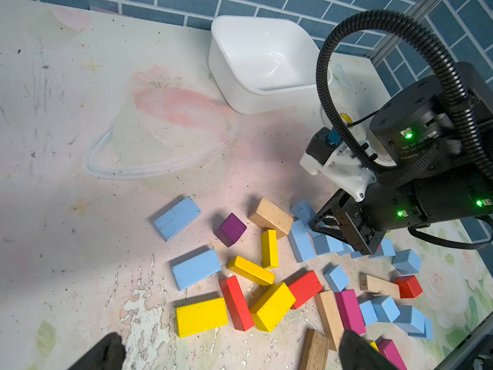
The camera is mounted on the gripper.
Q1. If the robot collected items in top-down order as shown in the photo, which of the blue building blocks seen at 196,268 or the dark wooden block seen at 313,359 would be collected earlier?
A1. The blue building blocks

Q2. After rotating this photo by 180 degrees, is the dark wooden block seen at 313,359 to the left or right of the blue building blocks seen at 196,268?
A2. Left

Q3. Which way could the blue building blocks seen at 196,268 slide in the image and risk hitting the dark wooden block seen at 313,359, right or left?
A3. Right

